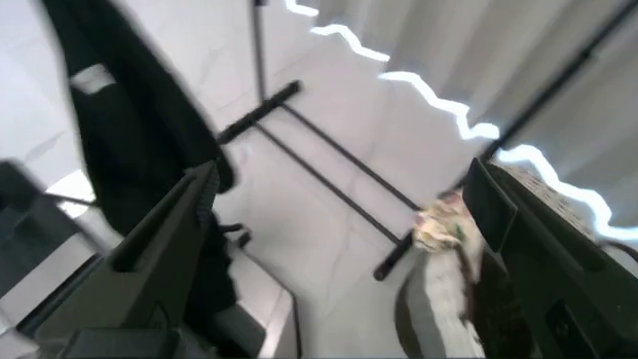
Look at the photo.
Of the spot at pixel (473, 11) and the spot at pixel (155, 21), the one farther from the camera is the spot at pixel (155, 21).
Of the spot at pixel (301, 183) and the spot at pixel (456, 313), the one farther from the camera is the spot at pixel (301, 183).
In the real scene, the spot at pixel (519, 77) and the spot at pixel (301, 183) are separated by 82.6 cm, point to point.
